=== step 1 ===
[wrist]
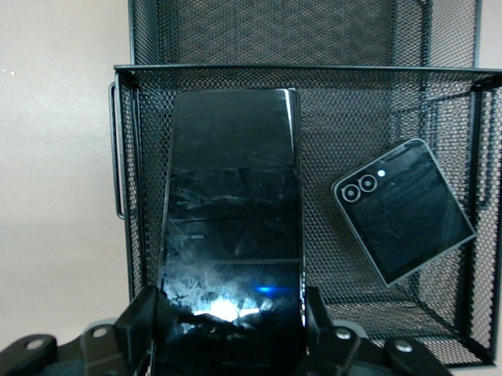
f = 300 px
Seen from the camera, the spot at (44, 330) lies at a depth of 34.0 cm.
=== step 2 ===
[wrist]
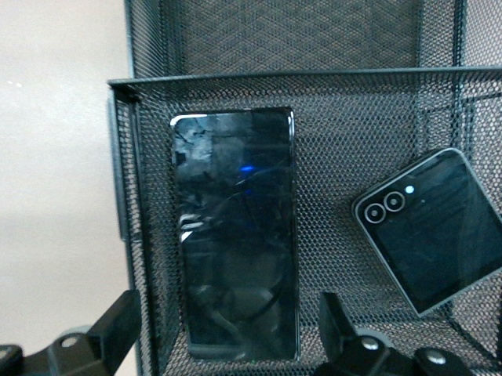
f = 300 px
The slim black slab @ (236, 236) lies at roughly 18.9 cm from the camera.
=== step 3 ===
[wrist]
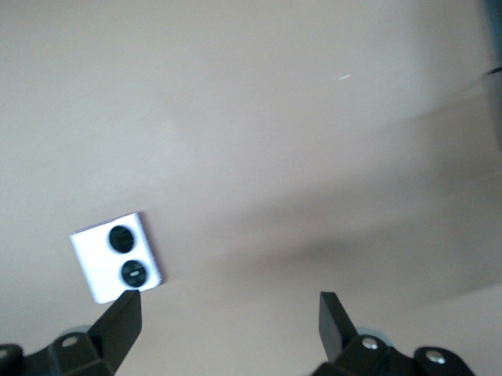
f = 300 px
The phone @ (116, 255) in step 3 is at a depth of 34.2 cm.
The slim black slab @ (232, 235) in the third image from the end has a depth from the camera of 14.0 cm.
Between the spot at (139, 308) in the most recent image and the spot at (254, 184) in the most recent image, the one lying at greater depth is the spot at (254, 184) in the most recent image.
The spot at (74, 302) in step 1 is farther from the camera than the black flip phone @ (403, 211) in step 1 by 13.4 cm.
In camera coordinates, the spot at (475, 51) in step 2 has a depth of 23.9 cm.
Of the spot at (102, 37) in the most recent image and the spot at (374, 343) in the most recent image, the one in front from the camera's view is the spot at (374, 343) in the most recent image.
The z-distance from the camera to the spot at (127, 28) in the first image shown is 31.8 cm.
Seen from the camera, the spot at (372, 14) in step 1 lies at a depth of 33.0 cm.
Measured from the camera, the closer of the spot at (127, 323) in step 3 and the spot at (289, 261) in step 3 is the spot at (127, 323) in step 3.
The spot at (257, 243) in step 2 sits 19.0 cm from the camera.
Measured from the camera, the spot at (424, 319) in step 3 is 35.3 cm away.
